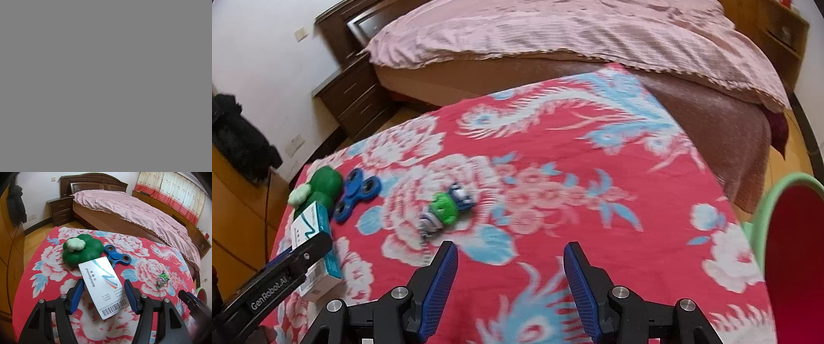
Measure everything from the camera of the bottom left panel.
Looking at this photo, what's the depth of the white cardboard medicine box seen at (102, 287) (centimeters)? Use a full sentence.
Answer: From where the picture was taken, the white cardboard medicine box seen at (102, 287) is about 10.6 cm away.
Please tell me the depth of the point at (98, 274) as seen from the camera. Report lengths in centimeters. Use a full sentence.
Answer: From the lens, the point at (98, 274) is about 11.4 cm away.
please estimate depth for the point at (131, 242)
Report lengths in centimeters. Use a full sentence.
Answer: In camera coordinates, the point at (131, 242) has a depth of 23.6 cm.
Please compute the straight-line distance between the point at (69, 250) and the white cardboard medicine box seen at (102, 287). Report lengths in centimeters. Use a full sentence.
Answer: distance from the point at (69, 250) to the white cardboard medicine box seen at (102, 287) is roughly 9.5 cm
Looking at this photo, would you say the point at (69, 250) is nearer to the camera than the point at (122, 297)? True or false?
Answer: false
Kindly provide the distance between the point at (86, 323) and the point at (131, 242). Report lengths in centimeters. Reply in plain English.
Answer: Straight-line distance, the point at (86, 323) to the point at (131, 242): 23.5 cm.
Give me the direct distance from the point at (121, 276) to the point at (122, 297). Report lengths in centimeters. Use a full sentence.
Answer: The distance separating the point at (121, 276) and the point at (122, 297) is roughly 6.0 cm.
